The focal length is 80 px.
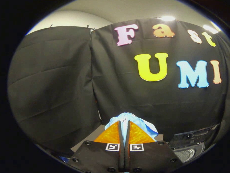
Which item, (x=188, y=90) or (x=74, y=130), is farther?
(x=74, y=130)

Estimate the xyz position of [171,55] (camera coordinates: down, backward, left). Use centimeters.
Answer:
(-35.8, -58.8, -53.5)

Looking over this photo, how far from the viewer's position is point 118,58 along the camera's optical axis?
30.69 inches

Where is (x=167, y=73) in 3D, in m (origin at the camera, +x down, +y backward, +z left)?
(-0.146, -0.651, -0.496)

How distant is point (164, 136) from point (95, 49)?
150.9cm

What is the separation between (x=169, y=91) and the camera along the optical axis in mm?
662

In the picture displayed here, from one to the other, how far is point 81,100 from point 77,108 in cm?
9.7

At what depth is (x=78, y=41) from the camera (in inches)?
29.13

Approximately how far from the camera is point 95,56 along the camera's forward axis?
0.819 metres

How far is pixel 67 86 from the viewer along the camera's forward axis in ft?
2.241

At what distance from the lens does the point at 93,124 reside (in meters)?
0.818

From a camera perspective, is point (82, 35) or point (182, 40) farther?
point (82, 35)

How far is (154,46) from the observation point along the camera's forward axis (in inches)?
25.52

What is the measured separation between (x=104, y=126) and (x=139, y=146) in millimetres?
489

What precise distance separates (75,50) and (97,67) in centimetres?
34.8

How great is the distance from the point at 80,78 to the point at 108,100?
394 millimetres

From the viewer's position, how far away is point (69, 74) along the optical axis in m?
0.694

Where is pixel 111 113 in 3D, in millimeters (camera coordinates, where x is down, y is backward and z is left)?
(338, -854, 45)

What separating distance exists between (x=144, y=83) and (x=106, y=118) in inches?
24.17

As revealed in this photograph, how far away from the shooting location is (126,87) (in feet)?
2.666
